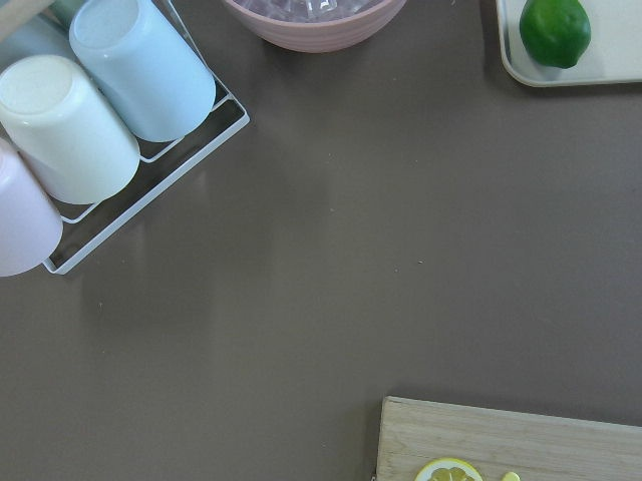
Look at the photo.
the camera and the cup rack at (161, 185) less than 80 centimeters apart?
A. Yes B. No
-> A
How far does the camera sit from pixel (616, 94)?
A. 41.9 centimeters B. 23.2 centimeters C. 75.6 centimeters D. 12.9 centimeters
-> A
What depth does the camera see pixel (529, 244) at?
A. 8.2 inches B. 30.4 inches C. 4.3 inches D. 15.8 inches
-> D
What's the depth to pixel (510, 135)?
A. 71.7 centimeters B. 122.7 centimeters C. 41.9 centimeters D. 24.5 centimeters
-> C
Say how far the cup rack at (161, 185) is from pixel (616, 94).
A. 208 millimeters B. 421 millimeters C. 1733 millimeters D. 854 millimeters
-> B
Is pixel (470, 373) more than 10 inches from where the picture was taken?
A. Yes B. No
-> A
